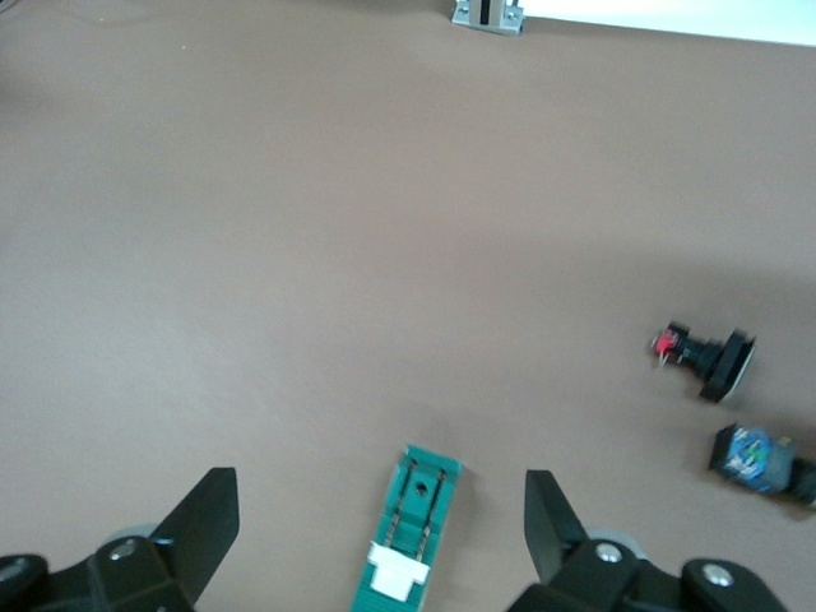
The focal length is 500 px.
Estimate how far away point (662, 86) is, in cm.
52.7
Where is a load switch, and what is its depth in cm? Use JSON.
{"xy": [408, 536], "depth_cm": 33.0}
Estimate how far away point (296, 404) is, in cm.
40.7
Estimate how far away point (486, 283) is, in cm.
44.3
